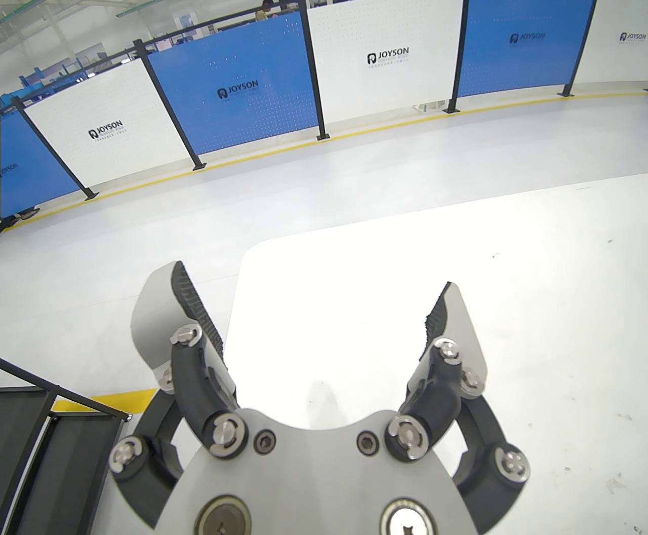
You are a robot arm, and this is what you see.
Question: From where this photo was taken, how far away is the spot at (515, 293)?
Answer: In this image, the depth of the spot at (515, 293) is roughly 292mm.

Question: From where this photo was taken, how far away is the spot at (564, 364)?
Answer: In this image, the depth of the spot at (564, 364) is roughly 229mm.

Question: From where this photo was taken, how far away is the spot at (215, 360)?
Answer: In this image, the depth of the spot at (215, 360) is roughly 90mm.

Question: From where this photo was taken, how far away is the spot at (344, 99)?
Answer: In this image, the depth of the spot at (344, 99) is roughly 2347mm.

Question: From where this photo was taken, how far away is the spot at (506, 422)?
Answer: In this image, the depth of the spot at (506, 422) is roughly 208mm.

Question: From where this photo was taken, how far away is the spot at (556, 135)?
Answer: In this image, the depth of the spot at (556, 135) is roughly 1871mm.

